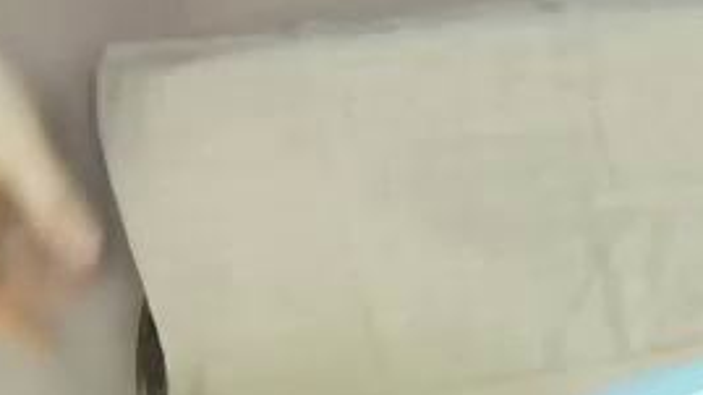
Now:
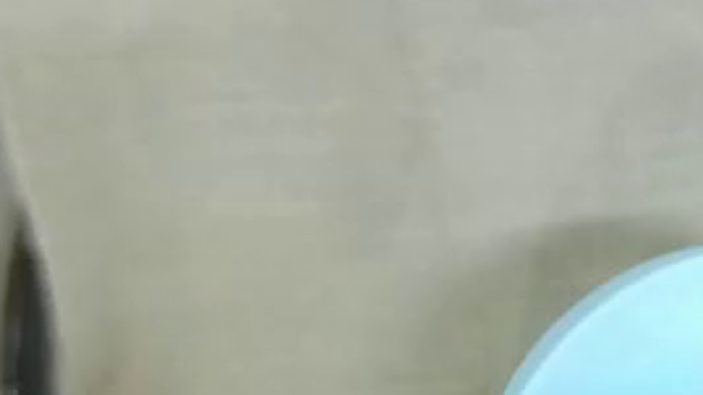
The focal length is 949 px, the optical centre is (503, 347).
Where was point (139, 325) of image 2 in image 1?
[207, 378]
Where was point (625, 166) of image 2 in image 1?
[467, 281]
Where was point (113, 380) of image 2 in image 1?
out of view
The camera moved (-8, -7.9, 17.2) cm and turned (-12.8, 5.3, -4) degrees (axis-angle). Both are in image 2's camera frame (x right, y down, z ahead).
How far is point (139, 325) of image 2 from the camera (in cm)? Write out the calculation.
Match in image 1: (207, 378)
Lens distortion: too large to triangulate
Depth ≈ 20.9 cm
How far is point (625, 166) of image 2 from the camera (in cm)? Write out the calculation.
Match in image 1: (467, 281)
Lens distortion: small
With the camera's turn undone = (467, 281) rotated by (12.8, -5.3, 4) degrees = (387, 54)
Parallax in x = 387 - 625 = -238 px
Pixels from centre = 387 - 503 = -116 px
Depth = (focal length · move right - pixels from centre · move ahead) / parallax = (949 · (-8) - (-116) · 17.2) / (-238) = (-7592 - (-1995.2)) / (-238) = -5596.8 / (-238) = 23.5 cm
